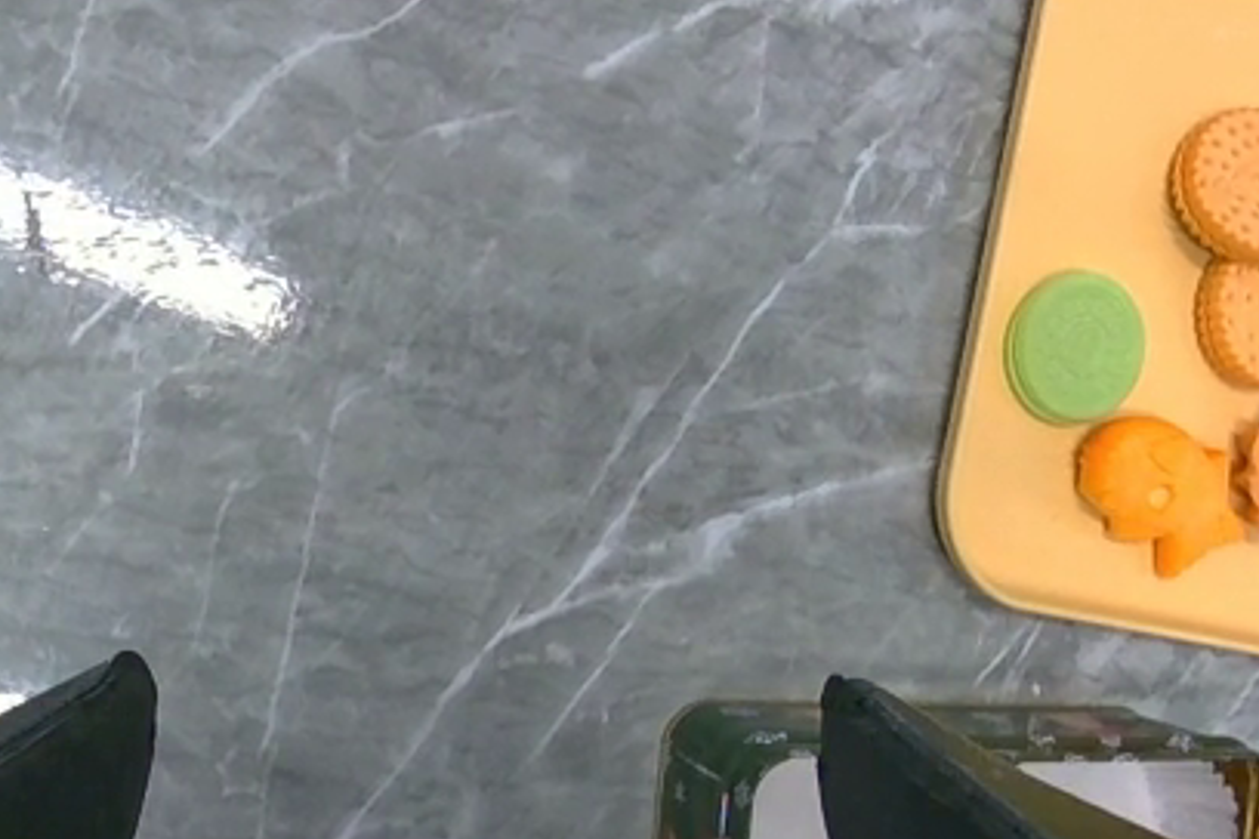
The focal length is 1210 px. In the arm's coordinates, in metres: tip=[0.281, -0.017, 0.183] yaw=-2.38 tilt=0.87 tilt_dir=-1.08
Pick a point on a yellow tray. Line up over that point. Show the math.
Yellow tray: pixel (1189, 4)
Spot straight below the gripper: (315, 585)
Error right in the image: about 0.265 m
Error up in the image: about 0.177 m
Image right, in the arm's axes = (cos(yaw), sin(yaw)) = (cos(-2.38), sin(-2.38)) = (-0.724, -0.690)
Image up, in the arm's axes = (-sin(yaw), cos(yaw)) = (0.690, -0.724)
Move = error right * image right + error up * image up = 0.265 * (-0.724, -0.690) + 0.177 * (0.690, -0.724) = (-0.070, -0.311) m
Target = tip + move = (0.281, -0.017) + (-0.070, -0.311) = (0.211, -0.328) m
Length of the move = sqrt((-0.070)^2 + (-0.311)^2) = 0.319 m
Already lined up (within 0.02 m)? 0.319 >= 0.02, so no
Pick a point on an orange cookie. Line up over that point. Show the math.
Orange cookie: pixel (1251, 174)
Spot straight below the gripper: (315, 585)
Error right in the image: about 0.276 m
Error up in the image: about 0.123 m
Image right, in the arm's axes = (cos(yaw), sin(yaw)) = (cos(-2.38), sin(-2.38)) = (-0.724, -0.690)
Image up, in the arm's axes = (-sin(yaw), cos(yaw)) = (0.690, -0.724)
Move = error right * image right + error up * image up = 0.276 * (-0.724, -0.690) + 0.123 * (0.690, -0.724) = (-0.115, -0.279) m
Target = tip + move = (0.281, -0.017) + (-0.115, -0.279) = (0.166, -0.296) m
Length of the move = sqrt((-0.115)^2 + (-0.279)^2) = 0.302 m
Already lined up (within 0.02 m)? 0.302 >= 0.02, so no
